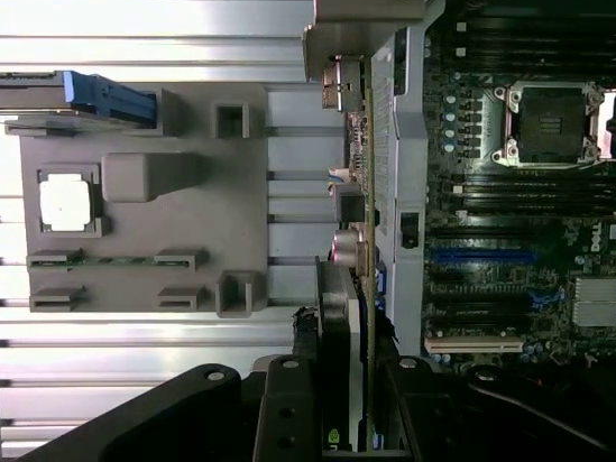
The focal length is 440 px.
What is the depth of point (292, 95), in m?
0.40
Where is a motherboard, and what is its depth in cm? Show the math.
Location: (552, 114)
Endpoints: (551, 19), (551, 361)
Size in the image = 361 − 19 = 342 px
Actual size ≈ 30.8 cm
Depth = focal length × actual size ÷ size in the image = 440 × 30.8 ÷ 342 = 39.6 cm
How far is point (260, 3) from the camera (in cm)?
38.7
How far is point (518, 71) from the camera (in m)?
0.38
